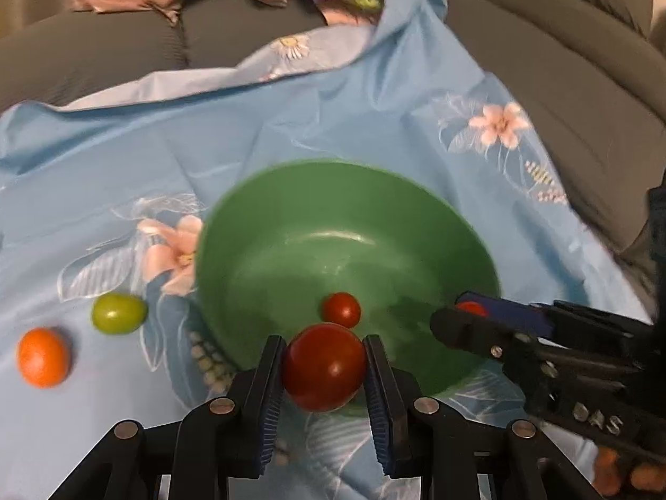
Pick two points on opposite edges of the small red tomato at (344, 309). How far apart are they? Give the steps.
True size ≈ 3.2 cm
Endpoints: (321, 303), (361, 314)
Size in the image = sqrt((361 - 321)^2 + (314 - 303)^2) = 41 px
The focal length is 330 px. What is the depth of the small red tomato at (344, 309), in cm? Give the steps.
Depth = focal length * true size / size in the image = 330 * 3.2 / 41 = 25.8 cm
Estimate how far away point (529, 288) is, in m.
0.34
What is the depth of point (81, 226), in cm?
26.5
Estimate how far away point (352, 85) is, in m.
0.51
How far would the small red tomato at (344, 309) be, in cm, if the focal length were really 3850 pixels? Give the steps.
Depth = focal length * true size / size in the image = 3850 * 3.2 / 41 = 300.5 cm
